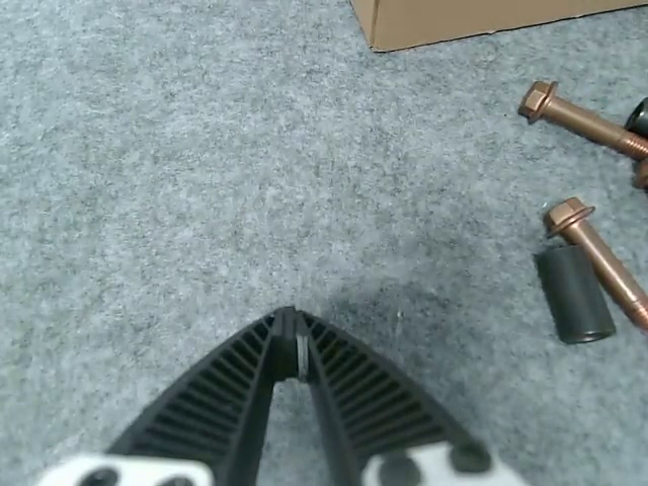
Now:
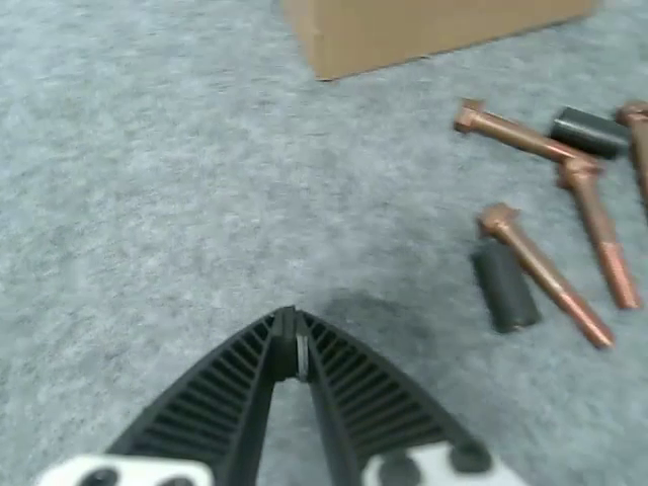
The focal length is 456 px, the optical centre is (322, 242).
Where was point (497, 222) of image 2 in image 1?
[566, 219]
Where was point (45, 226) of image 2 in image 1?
[77, 185]
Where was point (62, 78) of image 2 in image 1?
[101, 31]
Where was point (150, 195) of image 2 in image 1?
[188, 161]
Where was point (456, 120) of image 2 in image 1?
[522, 104]
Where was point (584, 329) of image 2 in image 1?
out of view
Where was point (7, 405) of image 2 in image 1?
[28, 370]
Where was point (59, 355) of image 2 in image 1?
[87, 321]
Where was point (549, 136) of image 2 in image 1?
[626, 128]
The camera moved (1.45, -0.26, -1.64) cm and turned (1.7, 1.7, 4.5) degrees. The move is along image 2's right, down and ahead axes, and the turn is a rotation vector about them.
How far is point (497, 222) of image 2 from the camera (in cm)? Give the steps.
Same point in image 1: (566, 219)
Lens distortion: small
Corrected for the turn = (566, 219) rotated by (-1.7, -1.7, -4.5) degrees = (547, 215)
Parallax in x = 547 − 497 = 50 px
Pixels from centre = 547 − 322 = 225 px
Depth = (focal length × move right − pixels from centre × move ahead) / parallax = (456 × 1.45 − 225 × (-1.64)) / 50 = (661.2 − (-369)) / 50 = 1030.2 / 50 = 20.6 cm
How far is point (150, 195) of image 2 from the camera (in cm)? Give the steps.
Same point in image 1: (188, 161)
Lens distortion: small
Corrected for the turn = (188, 161) rotated by (-1.7, -1.7, -4.5) degrees = (168, 186)
Parallax in x = 168 − 150 = 18 px
Pixels from centre = 168 − 322 = -154 px
Depth = (focal length × move right − pixels from centre × move ahead) / parallax = (456 × 1.45 − (-154) × (-1.64)) / 18 = (661.2 − 252.56) / 18 = 408.64 / 18 = 22.7 cm
